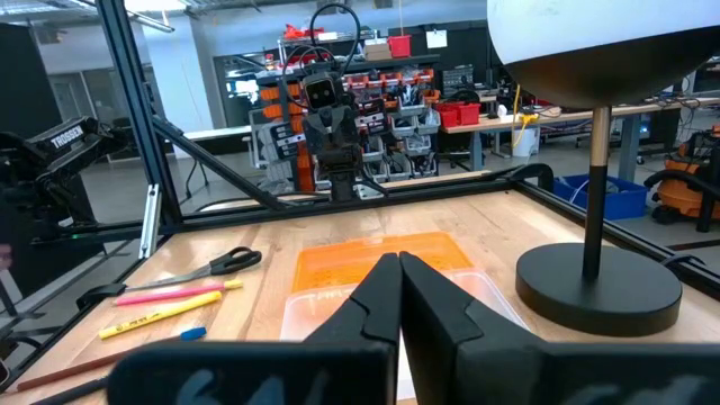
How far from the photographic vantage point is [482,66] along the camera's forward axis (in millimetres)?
4104

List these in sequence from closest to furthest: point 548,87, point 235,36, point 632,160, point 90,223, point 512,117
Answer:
point 548,87 < point 90,223 < point 512,117 < point 632,160 < point 235,36

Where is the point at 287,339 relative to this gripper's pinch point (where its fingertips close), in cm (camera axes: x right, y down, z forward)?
(-8.7, 12.0, 26.2)

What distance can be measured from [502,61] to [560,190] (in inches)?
107.57

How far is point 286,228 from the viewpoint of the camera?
27.12 inches

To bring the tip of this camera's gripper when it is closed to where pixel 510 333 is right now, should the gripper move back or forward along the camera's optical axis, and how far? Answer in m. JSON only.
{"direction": "back", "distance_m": 0.050}

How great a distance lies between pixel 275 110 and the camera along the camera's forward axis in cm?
258.3

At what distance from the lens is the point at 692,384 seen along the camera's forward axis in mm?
35

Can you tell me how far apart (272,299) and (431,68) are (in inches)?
80.79

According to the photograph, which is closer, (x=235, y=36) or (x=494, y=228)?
(x=494, y=228)

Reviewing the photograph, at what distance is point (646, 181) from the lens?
2.437m

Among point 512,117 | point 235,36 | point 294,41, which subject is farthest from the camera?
point 235,36

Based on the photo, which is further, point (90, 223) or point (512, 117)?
point (512, 117)

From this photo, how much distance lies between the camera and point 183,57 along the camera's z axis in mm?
4399

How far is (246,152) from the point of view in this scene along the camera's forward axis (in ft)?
12.711

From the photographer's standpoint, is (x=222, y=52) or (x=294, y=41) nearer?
(x=294, y=41)

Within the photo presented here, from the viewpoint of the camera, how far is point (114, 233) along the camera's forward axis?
2.390 feet

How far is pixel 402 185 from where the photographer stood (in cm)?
84.3

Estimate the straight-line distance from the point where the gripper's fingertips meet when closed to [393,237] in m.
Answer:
0.461

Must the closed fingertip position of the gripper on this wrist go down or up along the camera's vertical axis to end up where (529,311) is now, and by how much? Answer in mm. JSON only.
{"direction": "down", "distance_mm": 94}

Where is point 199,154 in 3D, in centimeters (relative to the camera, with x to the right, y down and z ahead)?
(-31.5, -9.6, 70.4)

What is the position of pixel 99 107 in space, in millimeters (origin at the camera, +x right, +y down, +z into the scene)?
(-3009, -1109, 4133)

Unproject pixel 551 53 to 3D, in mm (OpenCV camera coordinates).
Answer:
(151, -120, 287)

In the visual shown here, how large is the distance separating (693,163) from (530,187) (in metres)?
2.228

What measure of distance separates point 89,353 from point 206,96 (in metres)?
4.714

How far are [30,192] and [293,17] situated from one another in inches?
175.04
